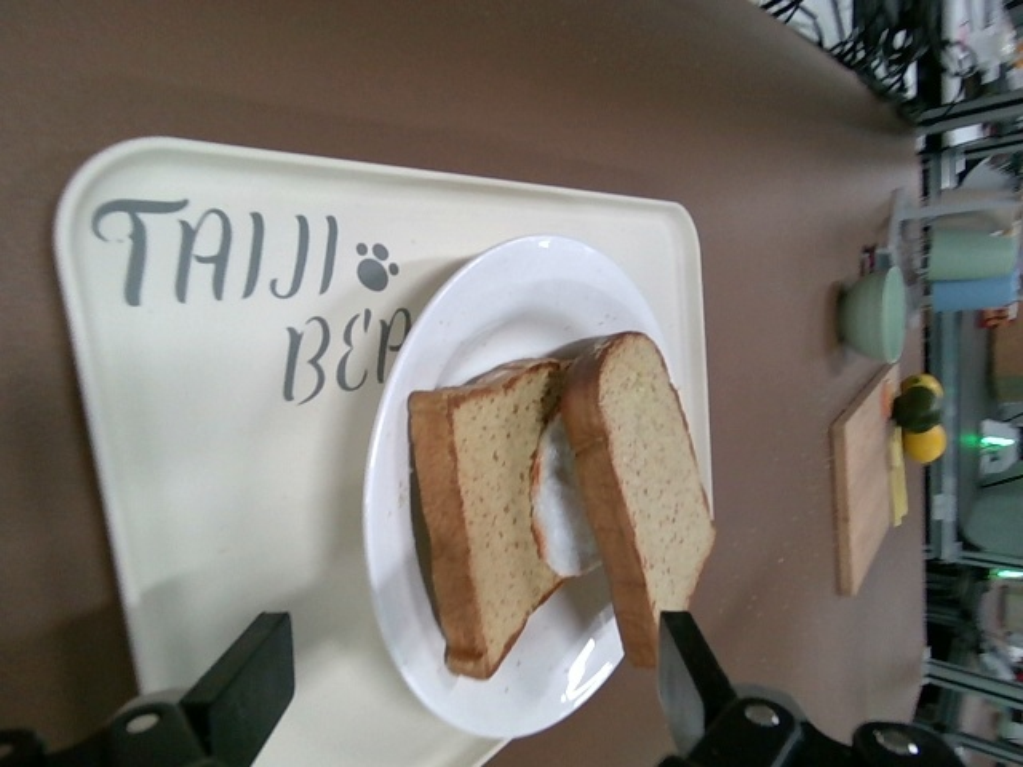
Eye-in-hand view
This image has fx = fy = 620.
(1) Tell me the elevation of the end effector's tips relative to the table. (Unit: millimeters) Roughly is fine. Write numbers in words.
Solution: ninety-two millimetres
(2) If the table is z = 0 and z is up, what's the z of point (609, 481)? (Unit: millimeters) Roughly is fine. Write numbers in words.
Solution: sixty-four millimetres
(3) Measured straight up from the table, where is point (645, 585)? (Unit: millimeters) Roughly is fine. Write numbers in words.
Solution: seventy-three millimetres
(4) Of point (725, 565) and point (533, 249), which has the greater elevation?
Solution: point (533, 249)
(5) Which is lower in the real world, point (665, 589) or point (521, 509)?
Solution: point (521, 509)
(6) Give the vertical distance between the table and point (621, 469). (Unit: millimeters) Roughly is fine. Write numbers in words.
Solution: sixty-six millimetres
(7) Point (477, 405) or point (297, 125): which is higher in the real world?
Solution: point (477, 405)
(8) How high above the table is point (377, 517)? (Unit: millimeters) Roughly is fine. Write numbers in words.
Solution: thirty-four millimetres
